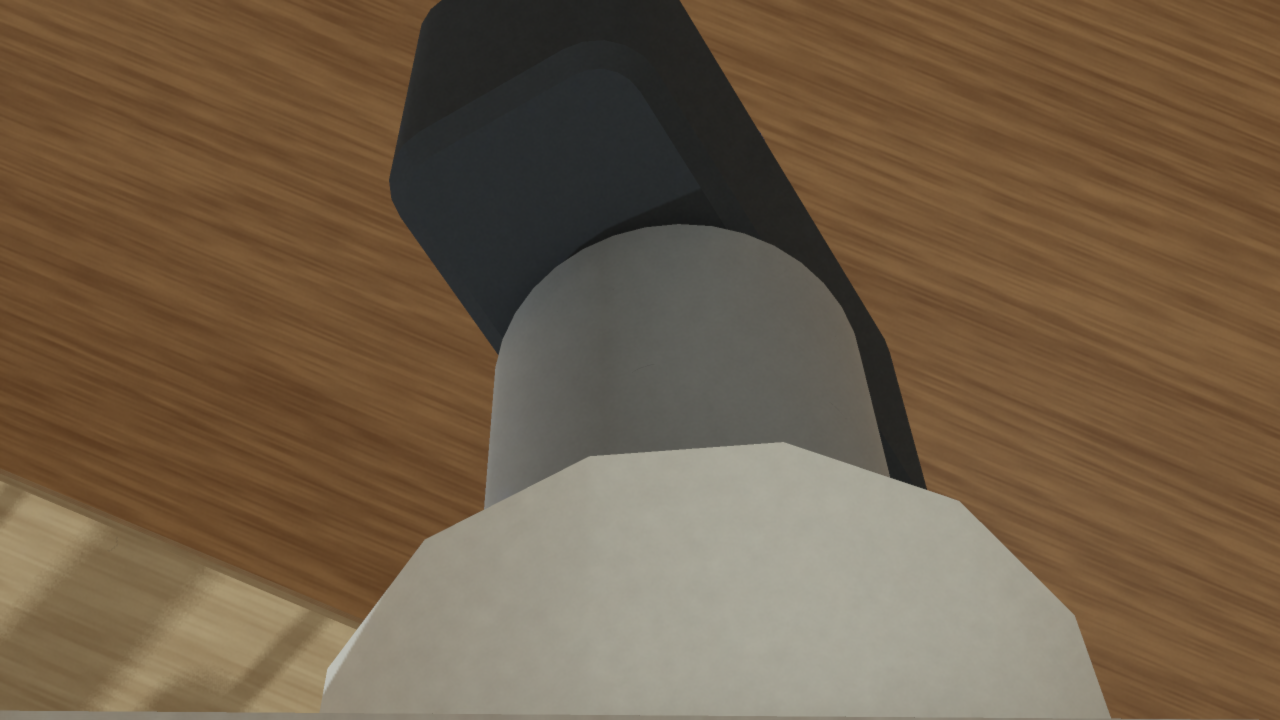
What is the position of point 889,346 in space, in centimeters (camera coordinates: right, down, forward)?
(16.0, -0.9, 134.5)

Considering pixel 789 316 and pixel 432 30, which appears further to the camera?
pixel 432 30

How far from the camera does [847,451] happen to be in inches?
8.66

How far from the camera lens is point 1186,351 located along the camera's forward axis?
1.344 m

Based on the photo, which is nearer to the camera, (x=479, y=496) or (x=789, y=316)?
(x=789, y=316)

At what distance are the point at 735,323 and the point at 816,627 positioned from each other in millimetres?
80

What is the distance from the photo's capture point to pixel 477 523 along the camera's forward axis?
183mm

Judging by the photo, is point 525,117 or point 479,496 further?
point 479,496

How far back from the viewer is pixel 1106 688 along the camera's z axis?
1320 mm

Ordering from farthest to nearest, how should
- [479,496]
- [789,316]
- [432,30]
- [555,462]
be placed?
[479,496] > [432,30] > [789,316] > [555,462]

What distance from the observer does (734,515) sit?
0.564 feet

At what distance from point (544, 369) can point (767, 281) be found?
1.16 inches

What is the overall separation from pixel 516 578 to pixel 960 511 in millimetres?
40

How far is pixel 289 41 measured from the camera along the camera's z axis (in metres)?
1.367

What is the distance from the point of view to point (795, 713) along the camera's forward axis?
0.487 feet

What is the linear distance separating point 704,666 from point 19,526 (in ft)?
1.795

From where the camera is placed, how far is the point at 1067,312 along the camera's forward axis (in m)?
1.347

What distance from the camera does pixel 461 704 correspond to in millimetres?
160

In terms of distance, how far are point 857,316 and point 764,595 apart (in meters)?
0.153

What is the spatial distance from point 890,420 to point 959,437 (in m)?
1.063

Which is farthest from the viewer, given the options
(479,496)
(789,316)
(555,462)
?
(479,496)

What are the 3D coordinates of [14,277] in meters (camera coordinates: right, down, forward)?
(-0.403, -0.053, 1.350)

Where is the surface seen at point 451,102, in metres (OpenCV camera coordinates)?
(-0.023, -0.032, 0.257)
